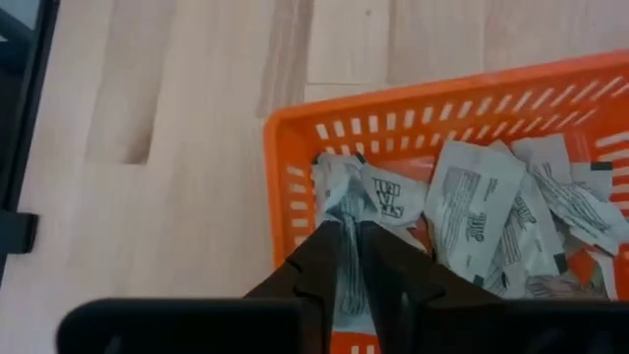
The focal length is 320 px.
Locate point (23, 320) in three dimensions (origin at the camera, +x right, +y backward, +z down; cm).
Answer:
(-17.9, -19.3, 8.6)

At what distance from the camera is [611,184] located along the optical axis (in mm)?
131

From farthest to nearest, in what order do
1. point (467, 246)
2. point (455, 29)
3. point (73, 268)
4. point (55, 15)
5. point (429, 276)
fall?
point (55, 15)
point (73, 268)
point (455, 29)
point (467, 246)
point (429, 276)

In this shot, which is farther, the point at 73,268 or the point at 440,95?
the point at 73,268

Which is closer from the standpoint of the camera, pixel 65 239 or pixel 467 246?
pixel 467 246

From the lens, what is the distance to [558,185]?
0.130 meters

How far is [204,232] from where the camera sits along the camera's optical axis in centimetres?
17.9

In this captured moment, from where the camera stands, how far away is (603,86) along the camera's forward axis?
11.2 cm

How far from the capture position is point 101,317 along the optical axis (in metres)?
0.035

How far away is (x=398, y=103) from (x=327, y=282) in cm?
7.4

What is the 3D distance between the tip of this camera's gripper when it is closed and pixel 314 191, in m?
0.039

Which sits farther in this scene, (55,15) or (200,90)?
(55,15)

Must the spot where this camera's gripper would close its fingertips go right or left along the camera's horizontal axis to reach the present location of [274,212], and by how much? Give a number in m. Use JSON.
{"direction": "left", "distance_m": 0.025}

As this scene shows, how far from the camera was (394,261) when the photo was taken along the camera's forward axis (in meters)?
0.075

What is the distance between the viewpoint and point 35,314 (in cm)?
19.2

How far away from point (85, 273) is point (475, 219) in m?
0.217

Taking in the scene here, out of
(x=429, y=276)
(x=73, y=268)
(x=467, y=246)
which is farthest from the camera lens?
(x=73, y=268)

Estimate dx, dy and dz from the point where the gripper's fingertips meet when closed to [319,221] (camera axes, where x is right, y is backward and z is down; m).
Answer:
(-0.009, -0.027, 0.000)

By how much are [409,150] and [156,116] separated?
0.495 ft

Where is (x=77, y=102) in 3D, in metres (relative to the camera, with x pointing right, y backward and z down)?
(-0.158, -0.208, -0.051)

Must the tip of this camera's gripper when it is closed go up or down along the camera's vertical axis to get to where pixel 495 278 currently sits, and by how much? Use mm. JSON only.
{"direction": "down", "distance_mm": 22}

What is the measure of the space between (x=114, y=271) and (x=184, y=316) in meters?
0.187

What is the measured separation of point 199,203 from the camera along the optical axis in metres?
0.182

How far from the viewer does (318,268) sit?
7.1 cm

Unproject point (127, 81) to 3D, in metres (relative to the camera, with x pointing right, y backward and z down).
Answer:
(-0.121, -0.203, -0.063)

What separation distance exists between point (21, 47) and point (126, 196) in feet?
0.467

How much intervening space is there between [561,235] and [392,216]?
0.222ft
